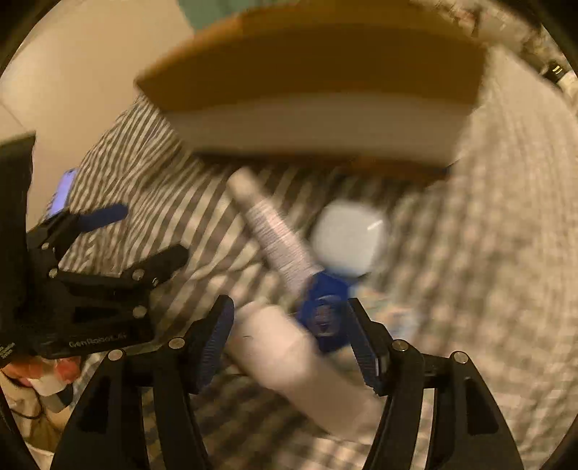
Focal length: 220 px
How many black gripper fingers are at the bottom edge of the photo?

Two

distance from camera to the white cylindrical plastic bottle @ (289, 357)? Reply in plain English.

Roughly 120 millimeters.

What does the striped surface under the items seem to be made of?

Woven fabric

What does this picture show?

A black two-fingered gripper reaches toward a few small white and blue items lying on a striped grey cloth, with a brown and white box-like object behind them.

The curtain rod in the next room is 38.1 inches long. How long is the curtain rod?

The curtain rod is 38.1 inches long.

